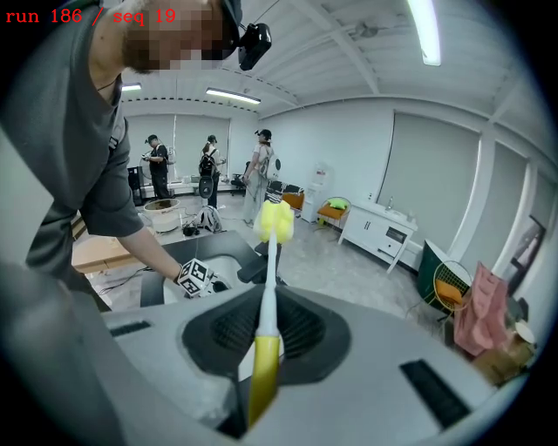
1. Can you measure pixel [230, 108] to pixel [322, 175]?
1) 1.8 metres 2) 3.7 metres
2
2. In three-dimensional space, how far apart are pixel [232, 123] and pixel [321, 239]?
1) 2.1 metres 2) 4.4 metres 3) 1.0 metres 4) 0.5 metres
2
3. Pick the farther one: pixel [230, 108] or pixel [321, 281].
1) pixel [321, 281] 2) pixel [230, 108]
2
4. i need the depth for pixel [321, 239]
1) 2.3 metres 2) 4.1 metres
1
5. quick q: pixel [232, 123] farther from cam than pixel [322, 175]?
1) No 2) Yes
2
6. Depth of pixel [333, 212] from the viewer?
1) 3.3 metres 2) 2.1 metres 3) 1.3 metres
2
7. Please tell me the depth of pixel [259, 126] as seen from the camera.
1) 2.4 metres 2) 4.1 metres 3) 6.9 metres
2
